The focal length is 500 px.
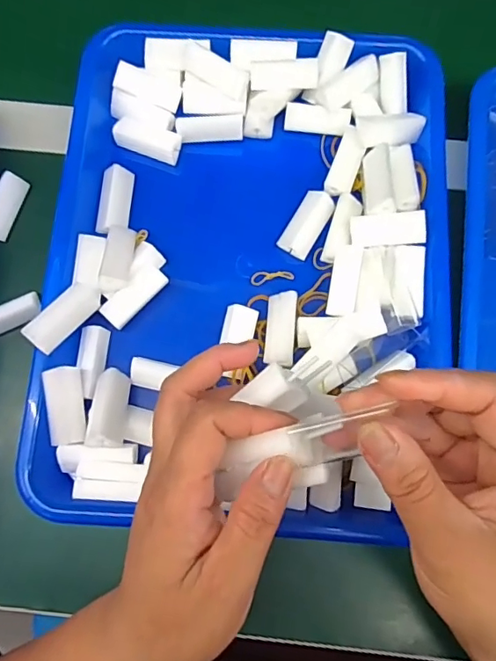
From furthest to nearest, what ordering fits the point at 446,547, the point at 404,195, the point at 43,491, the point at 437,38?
1. the point at 437,38
2. the point at 404,195
3. the point at 43,491
4. the point at 446,547

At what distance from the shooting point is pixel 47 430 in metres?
0.30

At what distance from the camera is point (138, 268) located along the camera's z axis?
32.1cm

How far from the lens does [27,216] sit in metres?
0.36

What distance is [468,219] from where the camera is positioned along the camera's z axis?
1.058 ft

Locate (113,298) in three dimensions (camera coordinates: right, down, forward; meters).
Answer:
(-0.086, -0.020, 0.318)

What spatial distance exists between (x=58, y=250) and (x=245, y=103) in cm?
16.5

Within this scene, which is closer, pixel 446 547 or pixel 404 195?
pixel 446 547

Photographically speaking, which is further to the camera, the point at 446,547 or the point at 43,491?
the point at 43,491

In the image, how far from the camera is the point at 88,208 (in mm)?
338

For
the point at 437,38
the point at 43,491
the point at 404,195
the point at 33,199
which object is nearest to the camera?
the point at 43,491

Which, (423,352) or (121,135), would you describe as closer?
(423,352)

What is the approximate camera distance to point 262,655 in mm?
306

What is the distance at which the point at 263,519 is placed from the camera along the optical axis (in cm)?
19.6

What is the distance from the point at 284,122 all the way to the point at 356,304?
144mm

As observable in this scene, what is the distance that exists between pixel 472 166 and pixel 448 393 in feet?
0.68

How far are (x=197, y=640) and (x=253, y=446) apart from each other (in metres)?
0.08

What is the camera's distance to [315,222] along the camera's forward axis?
338 millimetres

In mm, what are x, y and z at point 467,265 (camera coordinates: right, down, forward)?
(138, -41, 315)

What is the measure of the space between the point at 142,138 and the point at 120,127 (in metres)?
0.02

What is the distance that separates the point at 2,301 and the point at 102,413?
0.12 meters

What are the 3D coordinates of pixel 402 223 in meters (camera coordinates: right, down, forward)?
(0.097, -0.067, 0.316)

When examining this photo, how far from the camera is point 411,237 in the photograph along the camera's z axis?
31.8 cm
